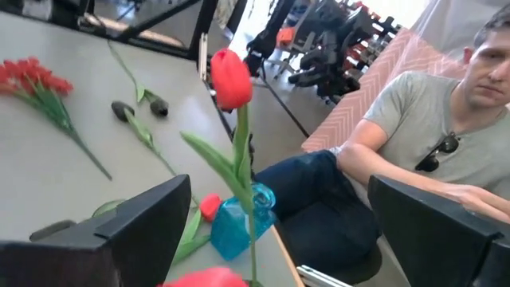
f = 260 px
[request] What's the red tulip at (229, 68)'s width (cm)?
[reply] 3.1 centimeters.
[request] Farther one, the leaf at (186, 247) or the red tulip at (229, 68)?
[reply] The leaf.
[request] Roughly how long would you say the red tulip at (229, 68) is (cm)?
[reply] 4.8 centimeters.
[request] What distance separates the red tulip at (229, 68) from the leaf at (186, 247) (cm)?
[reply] 28.1 centimeters.
